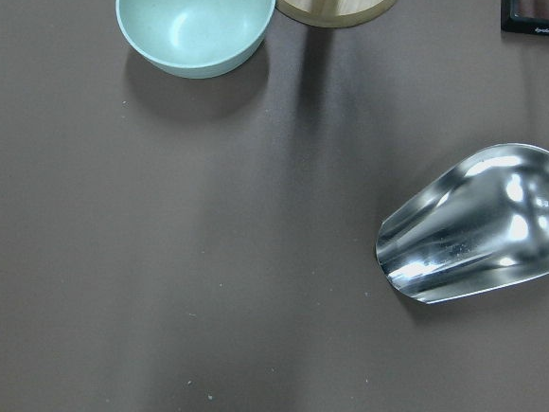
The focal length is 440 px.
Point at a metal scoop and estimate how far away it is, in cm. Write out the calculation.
Location: (473, 234)
Edges: (454, 166), (485, 291)
Size in the image = √((485 − 454)² + (291 − 166)²) = 129 px
Physical size ≈ 9.5 cm
Depth = focal length × physical size ÷ size in the image = 440 × 9.5 ÷ 129 = 32.4 cm
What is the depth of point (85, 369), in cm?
34.4
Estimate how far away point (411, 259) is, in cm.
33.8
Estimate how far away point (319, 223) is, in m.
0.363
